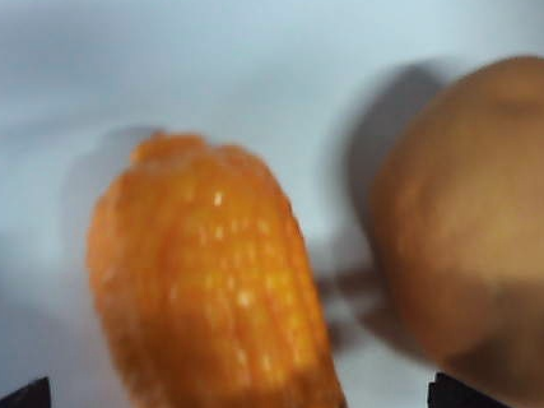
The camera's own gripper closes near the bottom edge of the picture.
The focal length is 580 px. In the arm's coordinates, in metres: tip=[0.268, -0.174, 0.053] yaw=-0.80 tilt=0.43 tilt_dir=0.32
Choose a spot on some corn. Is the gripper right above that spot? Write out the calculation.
Corn: pixel (201, 283)
Spot straight below the gripper: (241, 395)
Offset right in the picture ≈ -0.012 m
Offset up in the picture ≈ 0.026 m
Picture right, in the arm's axes = (cos(yaw), sin(yaw)) = (cos(-0.80), sin(-0.80)) = (0.697, -0.717)
Picture up, in the arm's axes = (-sin(yaw), cos(yaw)) = (0.717, 0.697)
Move = offset right · picture right + offset up · picture up = -0.012 · (0.697, -0.717) + 0.026 · (0.717, 0.697) = (0.010, 0.027) m
Goal = tip + move = (0.268, -0.174) + (0.010, 0.027) = (0.278, -0.147) m
Length of the move = √(0.010² + 0.027²) = 0.029 m
Lined up (within 0.02 m)? 0.029 ≥ 0.02, so no
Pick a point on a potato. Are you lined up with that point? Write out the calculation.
Potato: pixel (505, 200)
Spot straight below the gripper: (241, 395)
Offset right in the picture ≈ 0.052 m
Offset up in the picture ≈ 0.042 m
Picture right, in the arm's axes = (cos(yaw), sin(yaw)) = (cos(-0.80), sin(-0.80)) = (0.697, -0.717)
Picture up, in the arm's axes = (-sin(yaw), cos(yaw)) = (0.717, 0.697)
Move = offset right · picture right + offset up · picture up = 0.052 · (0.697, -0.717) + 0.042 · (0.717, 0.697) = (0.066, -0.008) m
Goal = tip + move = (0.268, -0.174) + (0.066, -0.008) = (0.334, -0.182) m
Length of the move = √(0.066² + (-0.008)²) = 0.066 m
Lined up (within 0.02 m)? 0.066 ≥ 0.02, so no
